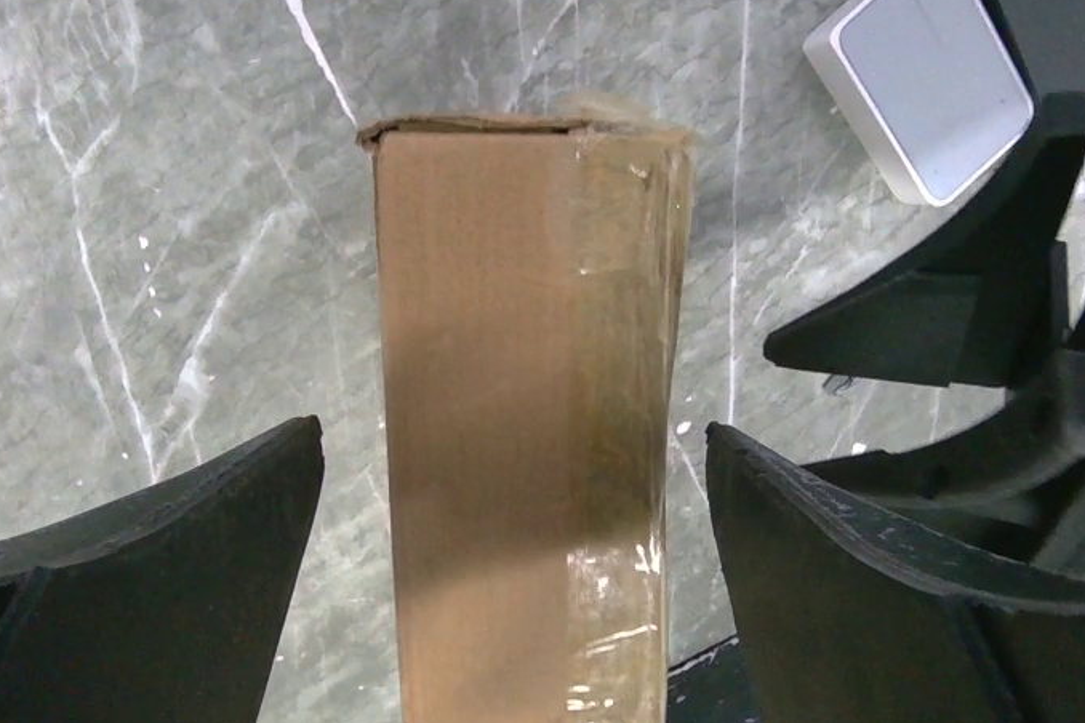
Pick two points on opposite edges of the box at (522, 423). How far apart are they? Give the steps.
True size ~ 5.8 cm
Edge pixels: (386, 423), (666, 423)
Apparent size = 666 - 386 = 280 px
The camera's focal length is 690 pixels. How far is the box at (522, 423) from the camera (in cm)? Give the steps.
Depth = focal length * true size / apparent size = 690 * 5.8 / 280 = 14.3 cm
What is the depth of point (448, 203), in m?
0.13
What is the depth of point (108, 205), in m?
0.28
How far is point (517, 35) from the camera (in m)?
0.30
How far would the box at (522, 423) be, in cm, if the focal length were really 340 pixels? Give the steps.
Depth = focal length * true size / apparent size = 340 * 5.8 / 280 = 7.0 cm
